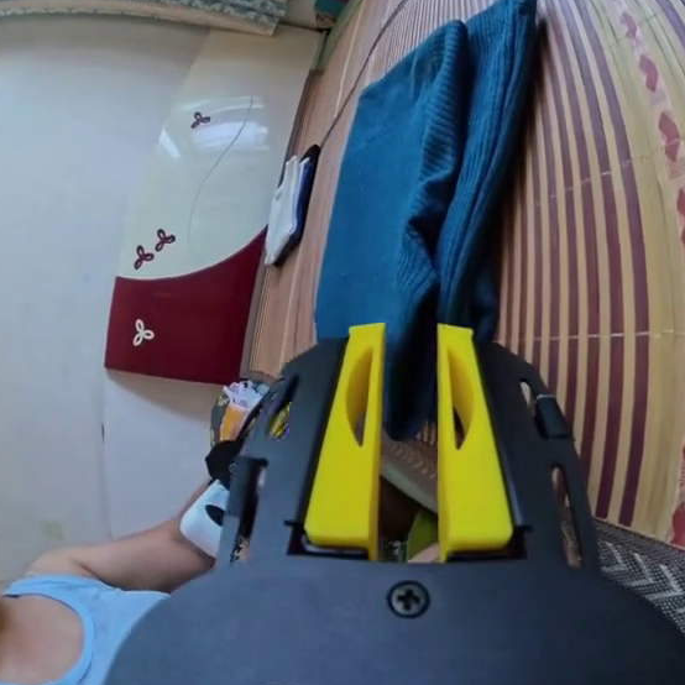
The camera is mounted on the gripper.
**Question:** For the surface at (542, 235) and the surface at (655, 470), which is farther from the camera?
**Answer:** the surface at (542, 235)

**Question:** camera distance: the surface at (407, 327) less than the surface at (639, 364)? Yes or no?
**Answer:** no

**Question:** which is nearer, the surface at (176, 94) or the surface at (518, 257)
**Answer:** the surface at (518, 257)

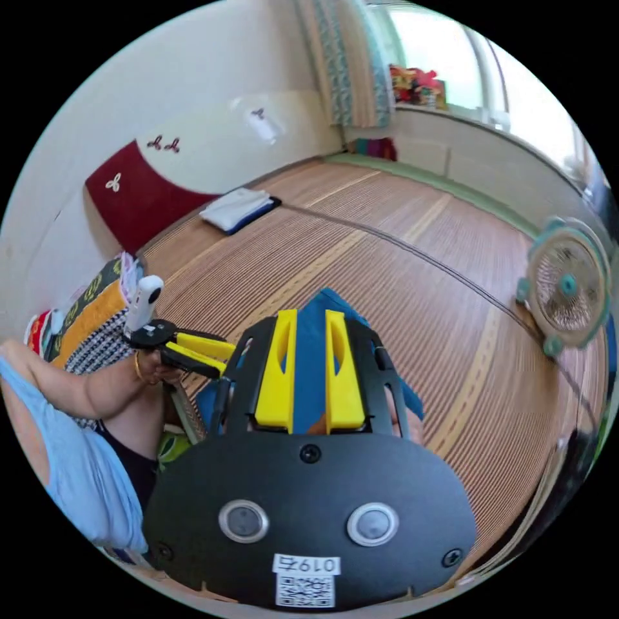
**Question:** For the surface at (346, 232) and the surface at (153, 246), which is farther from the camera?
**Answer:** the surface at (153, 246)

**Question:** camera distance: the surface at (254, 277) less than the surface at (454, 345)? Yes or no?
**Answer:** no

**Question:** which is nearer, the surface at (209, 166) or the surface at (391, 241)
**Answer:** the surface at (391, 241)

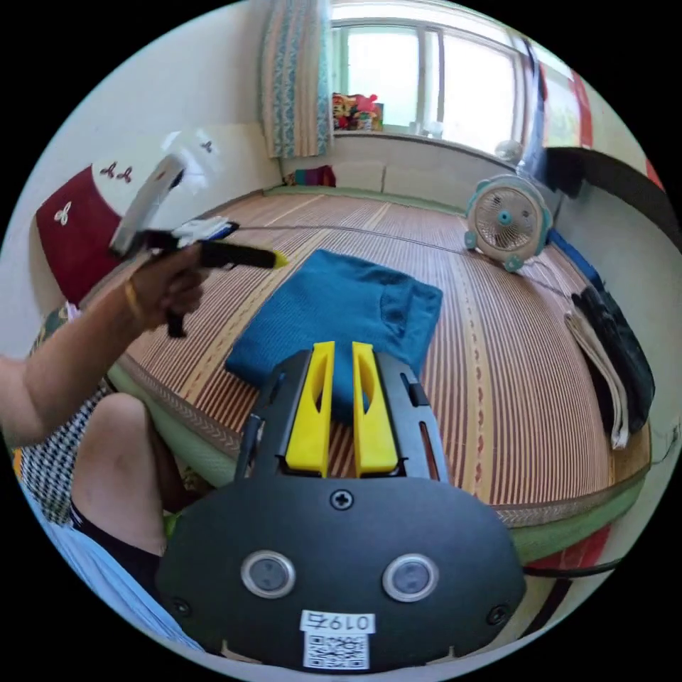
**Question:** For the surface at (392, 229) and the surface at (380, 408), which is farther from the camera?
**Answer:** the surface at (392, 229)

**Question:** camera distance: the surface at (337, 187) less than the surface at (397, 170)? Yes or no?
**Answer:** no

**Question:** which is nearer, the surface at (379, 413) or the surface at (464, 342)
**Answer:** the surface at (379, 413)

